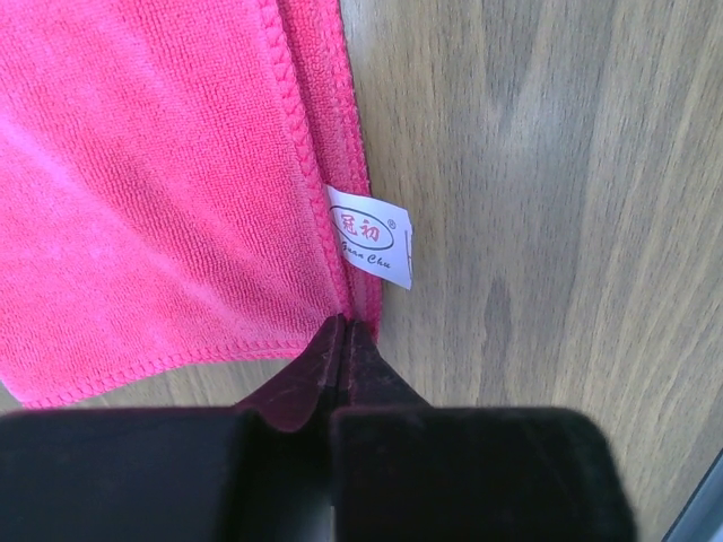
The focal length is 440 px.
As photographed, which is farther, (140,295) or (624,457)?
(624,457)

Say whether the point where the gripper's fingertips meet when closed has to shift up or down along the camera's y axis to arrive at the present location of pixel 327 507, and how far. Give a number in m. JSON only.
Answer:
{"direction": "down", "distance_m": 0.020}

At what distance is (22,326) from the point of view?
5.80 inches

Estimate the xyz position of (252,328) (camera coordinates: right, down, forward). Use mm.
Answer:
(-37, 17, 148)

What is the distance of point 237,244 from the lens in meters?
0.131

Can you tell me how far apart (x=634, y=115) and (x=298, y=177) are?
8.8 centimetres

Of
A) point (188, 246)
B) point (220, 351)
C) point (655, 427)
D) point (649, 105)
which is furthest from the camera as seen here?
point (655, 427)

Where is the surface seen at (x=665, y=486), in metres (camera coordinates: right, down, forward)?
(0.137, 0.095, 0.199)

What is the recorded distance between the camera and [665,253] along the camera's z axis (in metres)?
0.133

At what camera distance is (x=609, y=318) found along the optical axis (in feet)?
0.485

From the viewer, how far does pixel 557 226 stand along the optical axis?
130 mm

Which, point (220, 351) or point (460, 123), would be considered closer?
point (460, 123)

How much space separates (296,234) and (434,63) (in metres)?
0.058

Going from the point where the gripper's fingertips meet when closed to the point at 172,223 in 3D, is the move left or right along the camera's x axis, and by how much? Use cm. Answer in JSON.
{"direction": "left", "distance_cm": 5.0}

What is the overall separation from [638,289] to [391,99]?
0.324ft

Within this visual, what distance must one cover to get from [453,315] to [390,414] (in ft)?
0.399

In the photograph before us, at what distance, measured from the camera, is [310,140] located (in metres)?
0.114

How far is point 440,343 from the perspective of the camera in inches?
6.29

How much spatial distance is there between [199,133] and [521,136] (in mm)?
85

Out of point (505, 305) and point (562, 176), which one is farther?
point (505, 305)

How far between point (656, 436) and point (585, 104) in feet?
0.475

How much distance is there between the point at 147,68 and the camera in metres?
0.106

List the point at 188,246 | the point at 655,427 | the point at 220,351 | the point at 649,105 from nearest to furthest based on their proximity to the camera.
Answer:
the point at 649,105, the point at 188,246, the point at 220,351, the point at 655,427

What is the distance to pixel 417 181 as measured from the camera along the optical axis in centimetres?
12.5

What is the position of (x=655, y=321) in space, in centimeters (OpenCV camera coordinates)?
(9.8, 1.5, 14.7)

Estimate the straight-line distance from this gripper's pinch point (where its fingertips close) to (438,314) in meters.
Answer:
0.032

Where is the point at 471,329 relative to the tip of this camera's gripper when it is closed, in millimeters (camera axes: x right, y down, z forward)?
(43, 2, 5)
